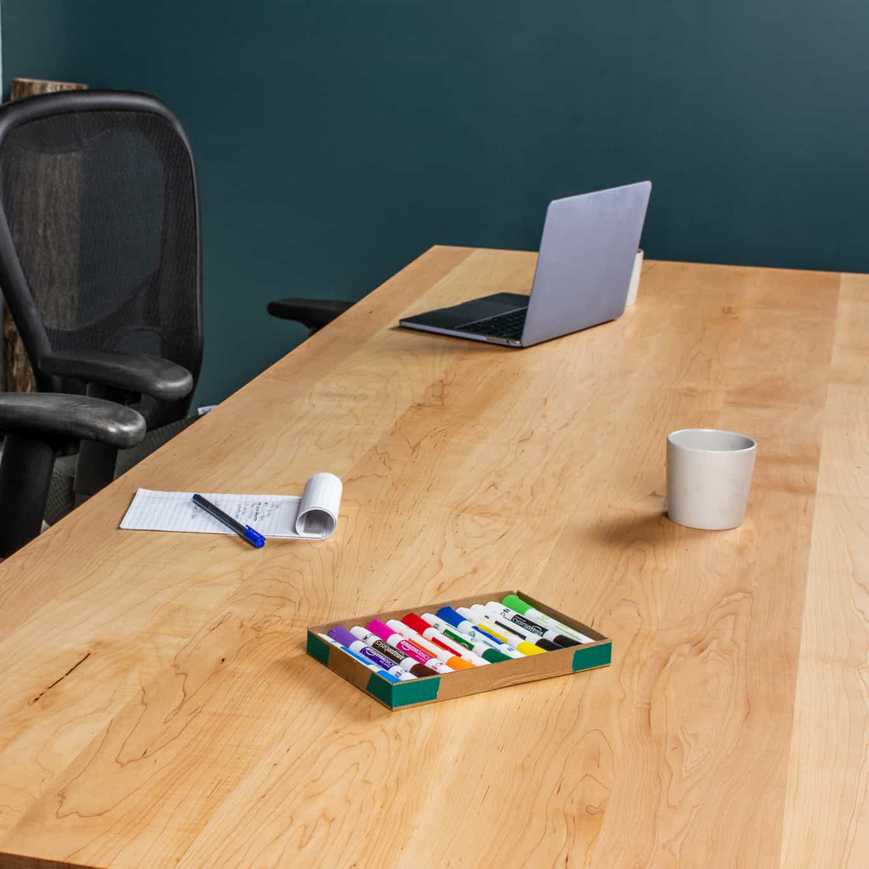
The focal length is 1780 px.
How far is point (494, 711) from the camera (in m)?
1.351
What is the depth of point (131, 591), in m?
1.504
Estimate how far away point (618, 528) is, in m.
1.666
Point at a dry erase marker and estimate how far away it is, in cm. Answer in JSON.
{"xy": [542, 618], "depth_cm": 145.6}
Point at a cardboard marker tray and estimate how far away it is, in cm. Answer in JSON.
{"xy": [461, 677], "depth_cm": 135.8}
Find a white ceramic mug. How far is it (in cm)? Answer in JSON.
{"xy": [708, 477], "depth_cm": 165.0}
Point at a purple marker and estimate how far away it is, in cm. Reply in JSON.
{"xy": [368, 652], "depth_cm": 139.5}
